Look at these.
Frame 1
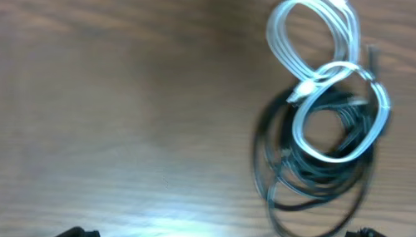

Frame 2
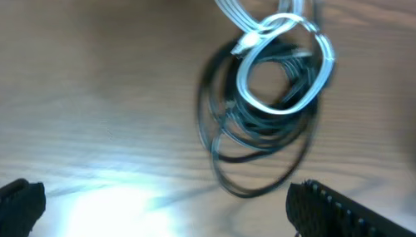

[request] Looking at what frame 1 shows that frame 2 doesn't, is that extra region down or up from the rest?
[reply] up
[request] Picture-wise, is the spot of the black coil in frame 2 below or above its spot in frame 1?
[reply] above
